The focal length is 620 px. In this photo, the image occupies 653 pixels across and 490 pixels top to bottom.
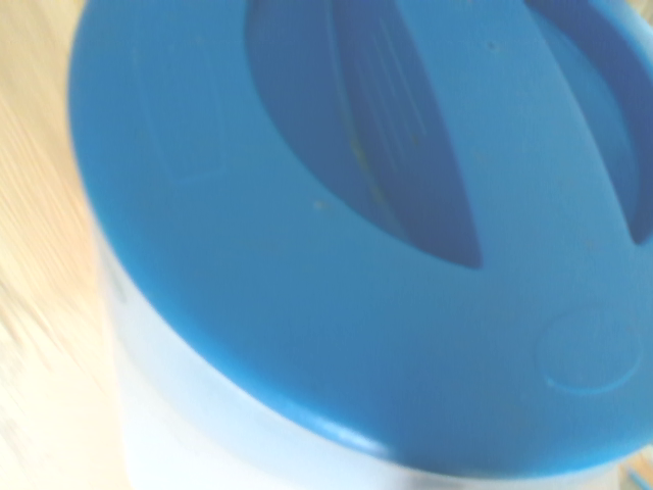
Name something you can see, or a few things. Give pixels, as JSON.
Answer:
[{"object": "blue lid", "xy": [337, 224]}]

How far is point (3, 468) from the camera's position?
372 mm
